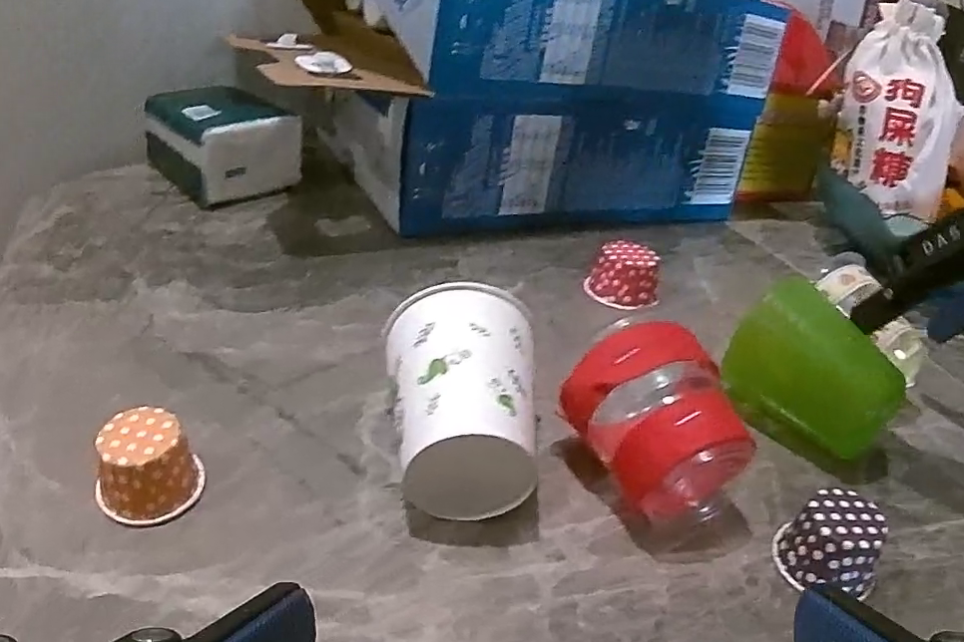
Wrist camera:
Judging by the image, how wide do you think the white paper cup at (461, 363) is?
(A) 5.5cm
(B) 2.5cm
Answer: A
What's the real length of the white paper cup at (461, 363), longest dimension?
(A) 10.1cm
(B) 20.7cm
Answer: A
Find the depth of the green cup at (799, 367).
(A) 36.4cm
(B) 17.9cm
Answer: A
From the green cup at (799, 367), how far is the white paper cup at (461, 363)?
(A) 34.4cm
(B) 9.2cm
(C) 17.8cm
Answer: C
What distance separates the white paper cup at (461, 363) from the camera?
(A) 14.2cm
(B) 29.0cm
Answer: B
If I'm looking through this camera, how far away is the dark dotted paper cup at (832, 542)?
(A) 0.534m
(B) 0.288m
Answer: B
